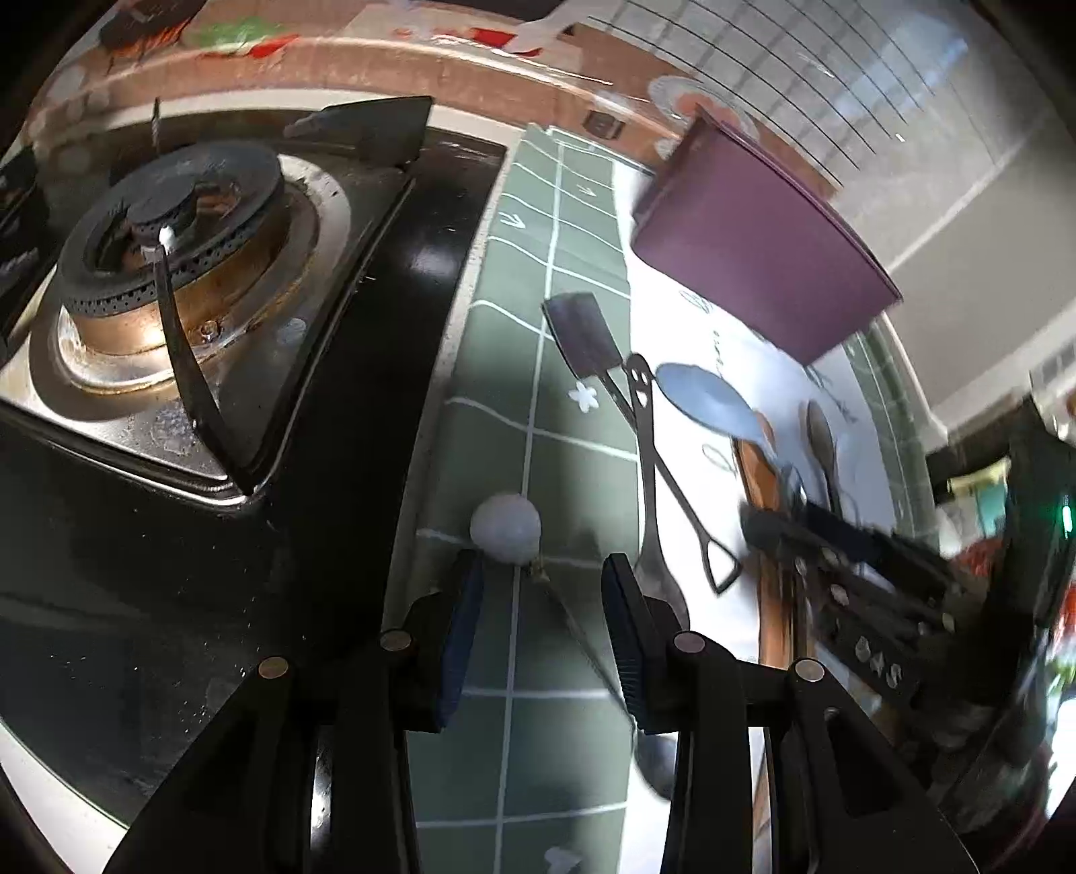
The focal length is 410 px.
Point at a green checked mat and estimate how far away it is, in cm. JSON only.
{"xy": [538, 403], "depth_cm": 16.0}
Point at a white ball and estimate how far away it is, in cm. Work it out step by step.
Position in the image: (505, 528)
Endpoints: (470, 525), (540, 531)
Span in pixels = sqrt((540 - 470)^2 + (531 - 525)^2) = 70 px
Actual span ≈ 2.2 cm
Distance from the camera = focal length * actual span / span in pixels = 410 * 2.2 / 70 = 12.9 cm
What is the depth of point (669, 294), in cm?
23.2
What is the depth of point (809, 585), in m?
0.132
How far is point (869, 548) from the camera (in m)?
0.150
